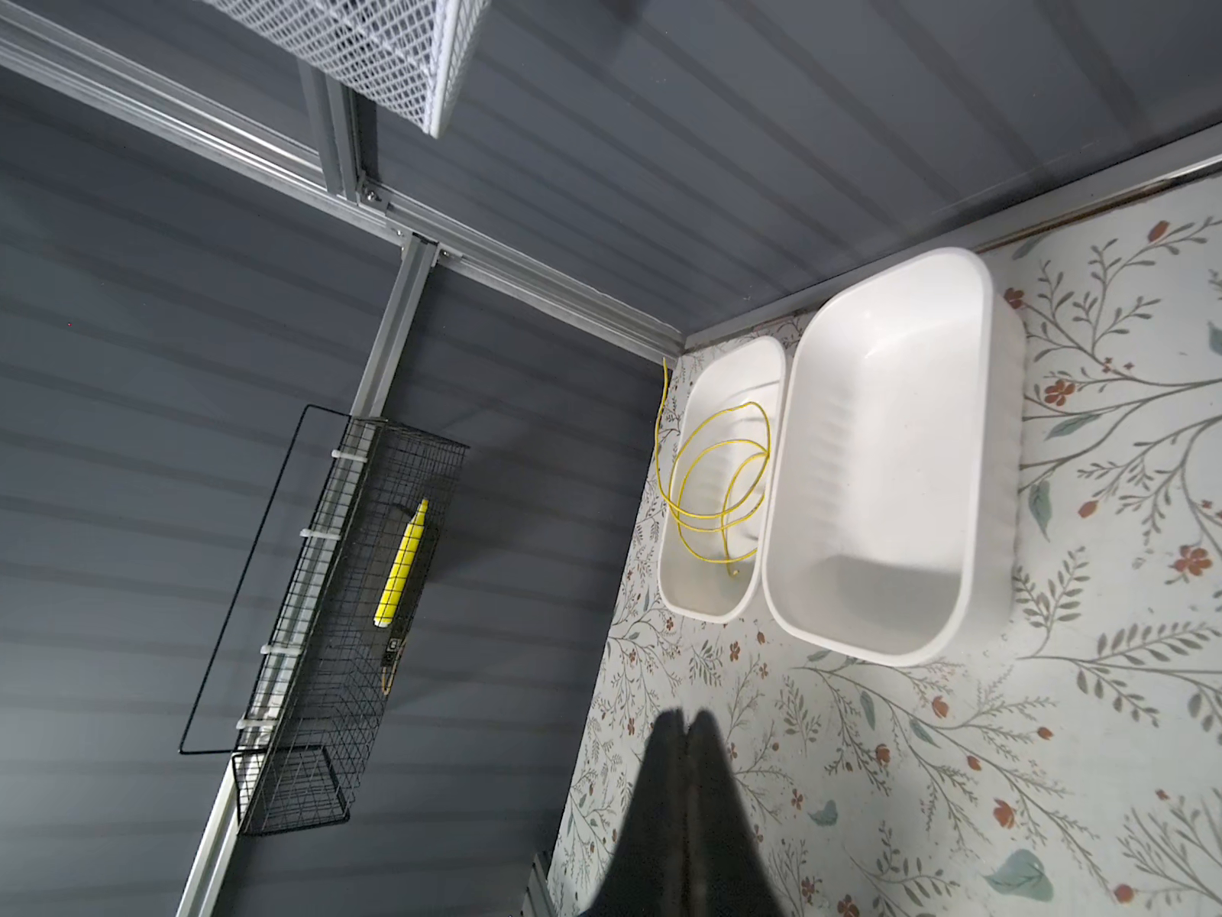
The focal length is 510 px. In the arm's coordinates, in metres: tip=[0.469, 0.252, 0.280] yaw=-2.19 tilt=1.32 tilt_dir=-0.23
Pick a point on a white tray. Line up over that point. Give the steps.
White tray: at (885, 558)
Going straight down, the gripper lands at: (1198, 802)
Gap right in the picture ≈ -0.113 m
Gap up in the picture ≈ 0.147 m
Picture right, in the arm's axes = (cos(yaw), sin(yaw)) = (cos(-2.19), sin(-2.19)) = (-0.580, -0.814)
Picture up, in the arm's axes = (-sin(yaw), cos(yaw)) = (0.814, -0.580)
Move = gap right × picture right + gap up × picture up = -0.113 × (-0.580, -0.814) + 0.147 × (0.814, -0.580) = (0.185, 0.007) m
Target = tip + move = (0.469, 0.252) + (0.185, 0.007) = (0.654, 0.259) m
Length of the move = √(0.185² + 0.007²) = 0.185 m
Lined up to begin with (within 0.02 m)? 0.185 ≥ 0.02, so no
